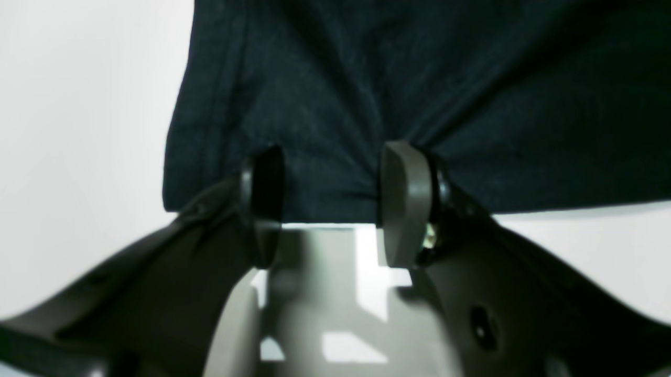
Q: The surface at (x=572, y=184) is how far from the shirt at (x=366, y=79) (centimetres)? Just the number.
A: 9.9
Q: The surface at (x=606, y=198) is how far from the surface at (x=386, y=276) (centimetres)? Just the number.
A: 9.8
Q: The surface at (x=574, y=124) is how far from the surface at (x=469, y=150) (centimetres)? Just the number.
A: 4.8
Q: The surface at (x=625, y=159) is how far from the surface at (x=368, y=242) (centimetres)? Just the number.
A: 11.6
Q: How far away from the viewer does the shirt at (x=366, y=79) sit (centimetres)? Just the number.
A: 13.2
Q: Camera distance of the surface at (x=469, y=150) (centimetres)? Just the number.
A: 12.3
